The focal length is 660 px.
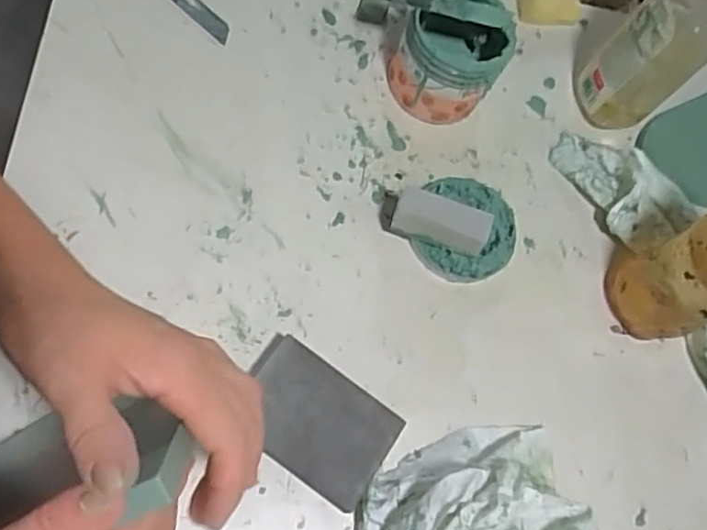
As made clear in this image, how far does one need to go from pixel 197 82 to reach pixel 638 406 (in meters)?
0.418

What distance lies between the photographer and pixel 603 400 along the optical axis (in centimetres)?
49.9

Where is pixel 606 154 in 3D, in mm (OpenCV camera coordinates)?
(211, -92, 560)

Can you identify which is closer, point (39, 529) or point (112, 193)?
point (39, 529)

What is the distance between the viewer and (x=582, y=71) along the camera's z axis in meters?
0.592

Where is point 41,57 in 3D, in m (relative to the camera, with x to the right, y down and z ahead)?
(-0.232, -0.155, 0.492)

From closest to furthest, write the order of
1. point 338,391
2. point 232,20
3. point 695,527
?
point 338,391, point 695,527, point 232,20

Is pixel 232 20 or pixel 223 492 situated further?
pixel 232 20

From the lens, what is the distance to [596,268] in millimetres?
544

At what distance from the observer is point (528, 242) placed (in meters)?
0.536

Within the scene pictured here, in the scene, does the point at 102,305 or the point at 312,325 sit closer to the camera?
the point at 102,305

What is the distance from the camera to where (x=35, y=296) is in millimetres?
266

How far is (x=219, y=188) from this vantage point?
1.598 ft

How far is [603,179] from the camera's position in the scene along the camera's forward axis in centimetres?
55.8

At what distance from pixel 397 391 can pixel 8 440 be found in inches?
9.87

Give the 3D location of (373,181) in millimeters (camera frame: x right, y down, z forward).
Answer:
(15, -66, 522)

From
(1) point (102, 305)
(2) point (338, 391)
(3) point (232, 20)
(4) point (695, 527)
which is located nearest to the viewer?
(1) point (102, 305)

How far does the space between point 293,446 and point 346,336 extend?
0.309ft

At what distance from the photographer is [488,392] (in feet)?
1.577

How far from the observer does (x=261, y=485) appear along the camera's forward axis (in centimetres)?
42.5

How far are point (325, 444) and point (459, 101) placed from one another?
0.919 feet

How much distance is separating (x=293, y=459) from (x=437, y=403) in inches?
4.48

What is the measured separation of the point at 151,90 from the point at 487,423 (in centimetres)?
35.0
